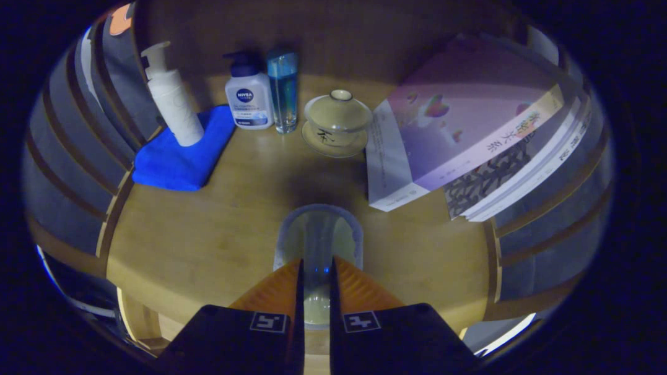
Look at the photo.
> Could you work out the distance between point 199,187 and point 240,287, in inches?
They're about 5.6 inches apart.
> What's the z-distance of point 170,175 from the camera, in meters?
Estimated at 0.191 meters.
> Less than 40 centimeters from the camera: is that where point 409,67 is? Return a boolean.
True
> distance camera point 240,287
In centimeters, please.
15.6 centimeters from the camera.
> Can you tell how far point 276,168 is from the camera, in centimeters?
I'd say 23.8 centimeters.
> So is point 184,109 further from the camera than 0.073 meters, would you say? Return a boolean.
True
